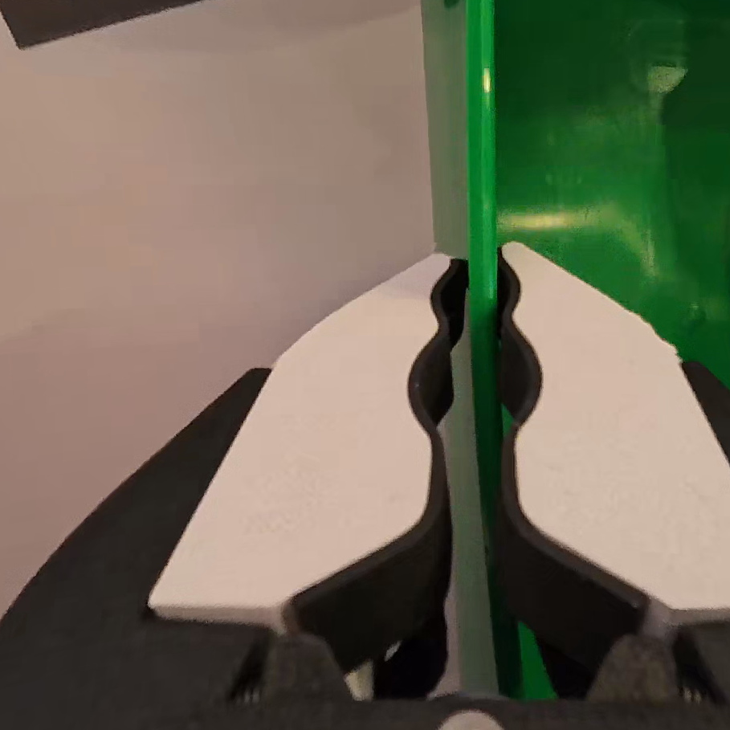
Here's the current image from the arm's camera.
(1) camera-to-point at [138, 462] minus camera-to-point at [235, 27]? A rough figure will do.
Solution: -3 in
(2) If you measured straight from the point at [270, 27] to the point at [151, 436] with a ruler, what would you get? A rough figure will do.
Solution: 11 in
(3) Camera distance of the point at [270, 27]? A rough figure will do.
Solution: 17 in
